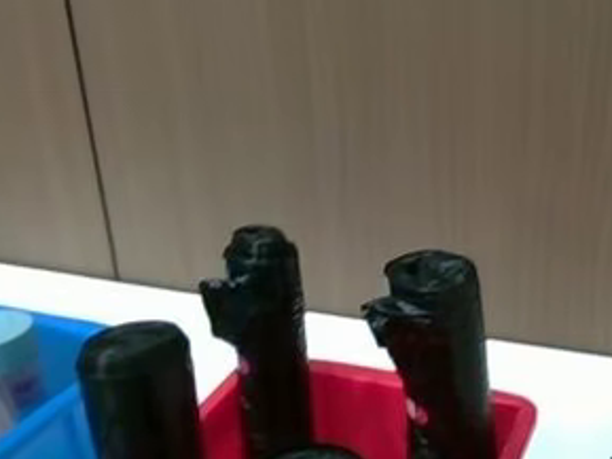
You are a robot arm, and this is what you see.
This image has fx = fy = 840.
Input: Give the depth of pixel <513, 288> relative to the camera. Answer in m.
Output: 0.621 m
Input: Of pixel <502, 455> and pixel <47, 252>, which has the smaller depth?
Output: Pixel <502, 455>
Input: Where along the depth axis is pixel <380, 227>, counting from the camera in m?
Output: 0.652 m
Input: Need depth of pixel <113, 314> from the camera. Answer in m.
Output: 0.736 m
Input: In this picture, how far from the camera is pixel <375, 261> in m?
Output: 0.665 m
